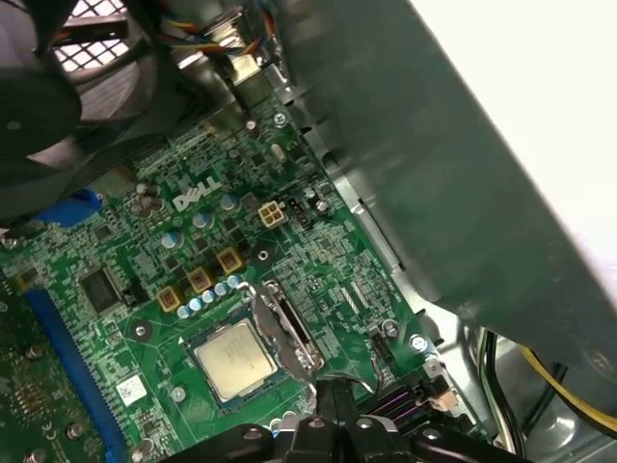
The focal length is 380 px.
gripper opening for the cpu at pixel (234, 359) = 3.1 cm
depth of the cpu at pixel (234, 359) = 18.6 cm
